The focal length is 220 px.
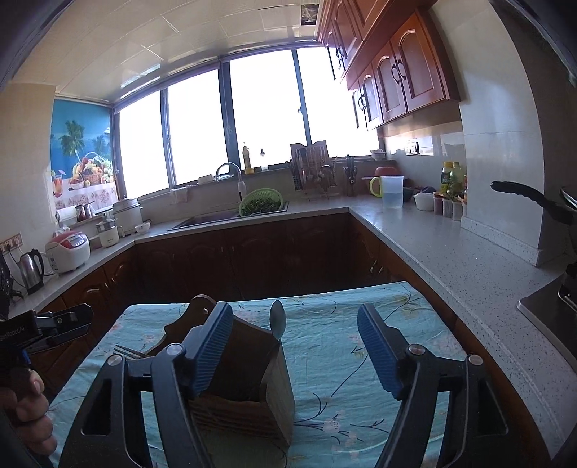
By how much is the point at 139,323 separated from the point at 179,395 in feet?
1.68

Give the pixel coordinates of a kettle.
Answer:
(32,270)

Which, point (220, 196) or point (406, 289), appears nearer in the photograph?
point (406, 289)

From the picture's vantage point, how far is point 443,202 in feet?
2.36

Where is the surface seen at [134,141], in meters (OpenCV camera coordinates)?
(-1.649, -1.094, 1.674)

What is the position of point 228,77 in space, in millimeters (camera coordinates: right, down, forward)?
(-611, -1585, 1575)

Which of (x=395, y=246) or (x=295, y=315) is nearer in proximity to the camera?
(x=295, y=315)

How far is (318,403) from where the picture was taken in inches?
9.02

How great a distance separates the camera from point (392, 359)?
0.216 ft

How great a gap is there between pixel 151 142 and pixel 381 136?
2.15m

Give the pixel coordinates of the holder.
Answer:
(249, 382)

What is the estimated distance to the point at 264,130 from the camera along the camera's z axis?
1813 mm

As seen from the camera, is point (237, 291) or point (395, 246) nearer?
point (395, 246)

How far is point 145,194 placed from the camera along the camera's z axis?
1777 millimetres

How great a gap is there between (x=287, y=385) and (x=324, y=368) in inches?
4.31

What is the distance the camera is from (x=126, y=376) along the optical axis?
52 millimetres

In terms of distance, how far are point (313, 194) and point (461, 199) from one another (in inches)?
40.33

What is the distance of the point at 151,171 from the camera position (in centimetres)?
181.8

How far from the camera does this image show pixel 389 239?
1.964 ft
